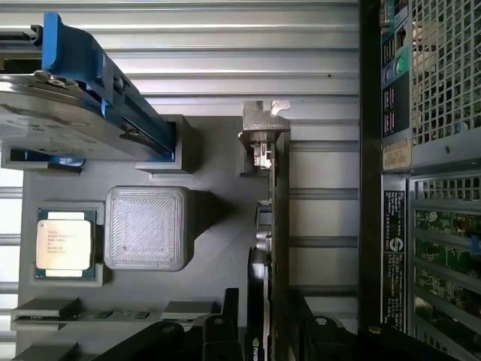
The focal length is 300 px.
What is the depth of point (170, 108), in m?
0.251
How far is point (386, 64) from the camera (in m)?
0.219
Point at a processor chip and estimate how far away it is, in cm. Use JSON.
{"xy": [64, 240], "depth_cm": 22.5}
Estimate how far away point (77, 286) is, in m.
0.236
